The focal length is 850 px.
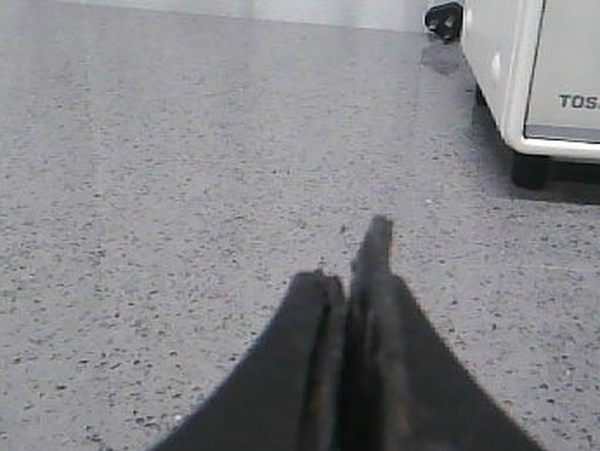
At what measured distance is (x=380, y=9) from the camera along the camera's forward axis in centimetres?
76.3

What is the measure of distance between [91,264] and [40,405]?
0.086m

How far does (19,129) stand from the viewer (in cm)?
48.0

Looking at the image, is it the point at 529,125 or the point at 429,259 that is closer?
the point at 429,259

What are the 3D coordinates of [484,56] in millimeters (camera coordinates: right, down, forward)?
(107, -98, 483)

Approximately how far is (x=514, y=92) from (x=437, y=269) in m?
0.105

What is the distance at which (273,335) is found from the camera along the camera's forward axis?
103 mm

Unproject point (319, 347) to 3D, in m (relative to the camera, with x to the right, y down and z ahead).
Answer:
(0.002, 0.014, 0.102)

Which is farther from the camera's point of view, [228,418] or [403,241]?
[403,241]

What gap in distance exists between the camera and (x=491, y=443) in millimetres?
78

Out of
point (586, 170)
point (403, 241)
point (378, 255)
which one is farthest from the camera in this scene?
point (586, 170)

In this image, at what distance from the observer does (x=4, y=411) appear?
26.2 cm

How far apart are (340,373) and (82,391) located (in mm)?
180

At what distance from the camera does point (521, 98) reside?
398 mm

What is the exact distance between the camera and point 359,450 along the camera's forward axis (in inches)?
3.90

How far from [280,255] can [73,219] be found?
94 mm

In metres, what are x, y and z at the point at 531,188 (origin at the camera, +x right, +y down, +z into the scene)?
(0.120, -0.019, 0.434)

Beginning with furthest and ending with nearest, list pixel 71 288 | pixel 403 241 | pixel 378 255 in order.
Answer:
pixel 403 241 → pixel 71 288 → pixel 378 255

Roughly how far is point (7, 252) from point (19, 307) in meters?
0.045

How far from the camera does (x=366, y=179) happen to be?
0.436m

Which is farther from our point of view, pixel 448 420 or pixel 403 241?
pixel 403 241

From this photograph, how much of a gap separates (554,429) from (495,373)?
30mm

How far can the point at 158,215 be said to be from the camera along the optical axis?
1.269 feet
